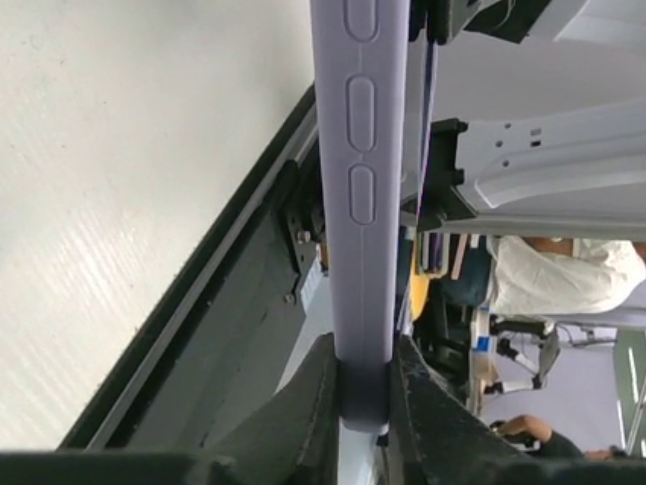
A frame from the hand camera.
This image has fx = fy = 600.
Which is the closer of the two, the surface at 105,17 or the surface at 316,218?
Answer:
Closer: the surface at 105,17
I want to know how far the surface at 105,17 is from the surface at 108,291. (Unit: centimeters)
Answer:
They're about 12.6cm apart.
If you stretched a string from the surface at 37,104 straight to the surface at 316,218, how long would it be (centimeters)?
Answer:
Just about 32.3cm.
